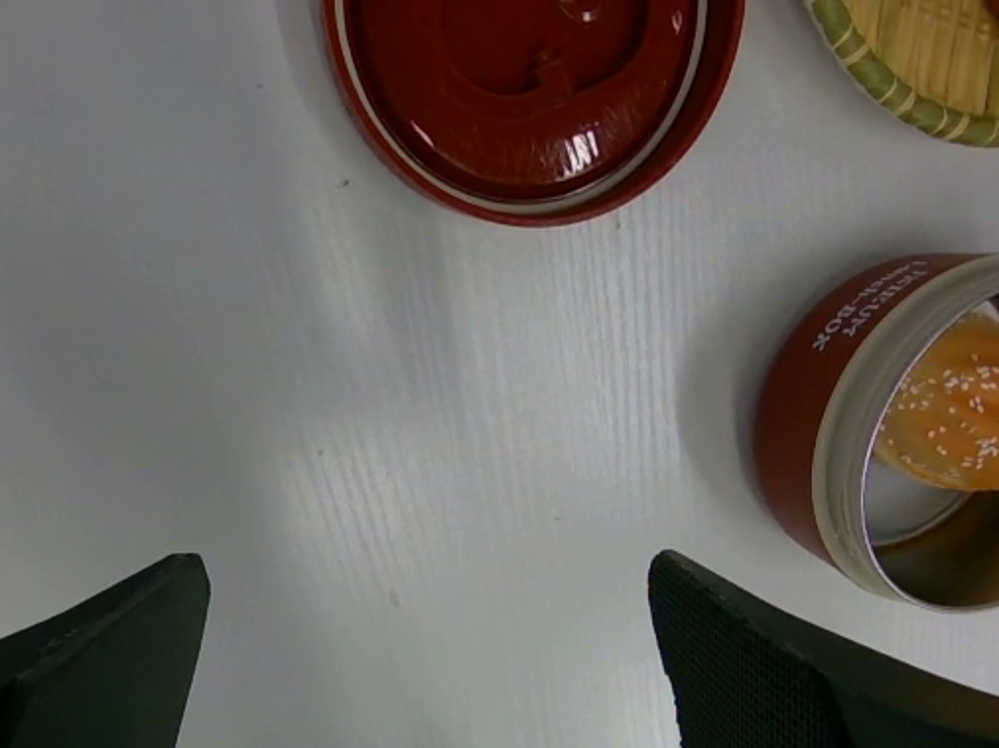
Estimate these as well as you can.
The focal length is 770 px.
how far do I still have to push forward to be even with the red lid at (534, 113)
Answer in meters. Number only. 0.138
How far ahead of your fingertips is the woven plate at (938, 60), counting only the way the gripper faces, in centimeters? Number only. 16.4
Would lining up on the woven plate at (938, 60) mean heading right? yes
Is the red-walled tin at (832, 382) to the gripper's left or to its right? right
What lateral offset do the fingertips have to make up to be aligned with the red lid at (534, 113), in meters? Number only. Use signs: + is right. 0.032
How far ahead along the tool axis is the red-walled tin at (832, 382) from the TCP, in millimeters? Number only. 93
